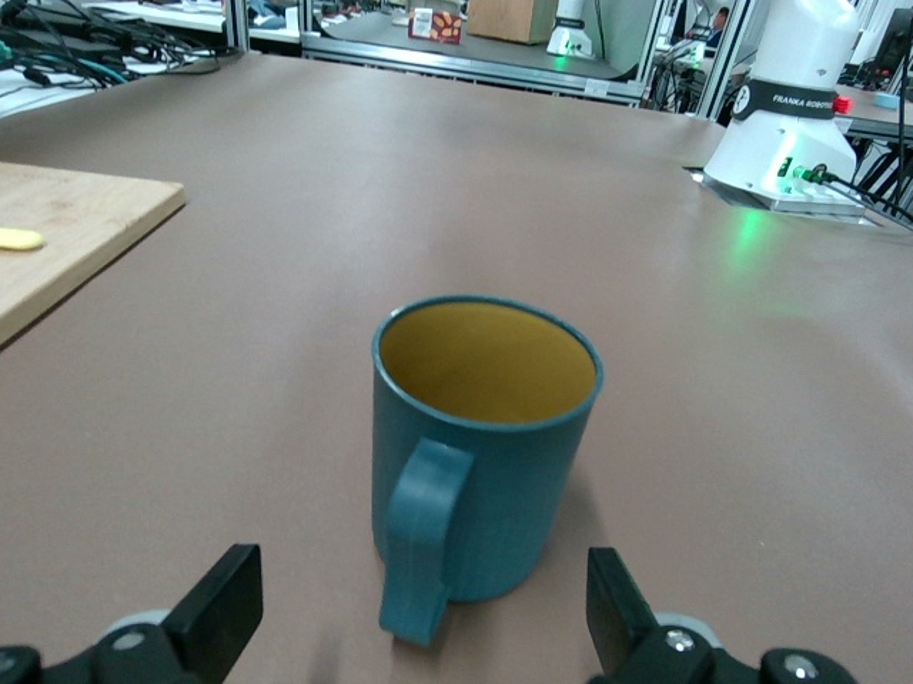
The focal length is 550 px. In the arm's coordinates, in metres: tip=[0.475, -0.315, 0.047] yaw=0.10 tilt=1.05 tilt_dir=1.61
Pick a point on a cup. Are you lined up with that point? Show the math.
Cup: pixel (487, 384)
Going straight down, the gripper lands at: (426, 556)
Gap right in the image ≈ 0.022 m
Gap up in the image ≈ 0.092 m
Image right, in the arm's axes = (cos(yaw), sin(yaw)) = (cos(0.10), sin(0.10)) = (0.995, 0.100)
Image up, in the arm's axes = (-sin(yaw), cos(yaw)) = (-0.100, 0.995)
Move = gap right · image right + gap up · image up = 0.022 · (0.995, 0.100) + 0.092 · (-0.100, 0.995) = (0.013, 0.094) m
New position = tip + move = (0.475, -0.315) + (0.013, 0.094) = (0.488, -0.221) m
Distance to move = √(0.013² + 0.094²) = 0.095 m
Lined up (within 0.02 m)? 0.095 ≥ 0.02, so no
